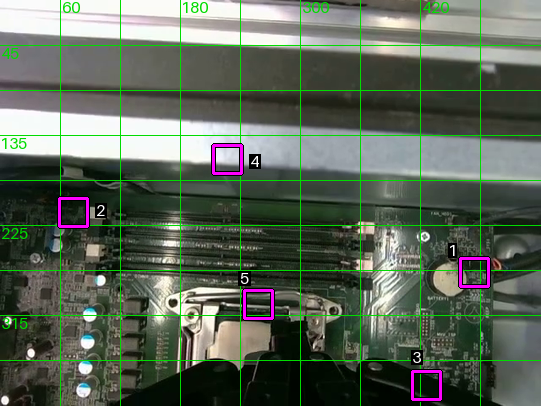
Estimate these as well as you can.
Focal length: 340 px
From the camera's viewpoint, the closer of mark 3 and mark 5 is mark 3.
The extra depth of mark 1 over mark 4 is 15 cm.
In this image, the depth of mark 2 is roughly 20 cm.
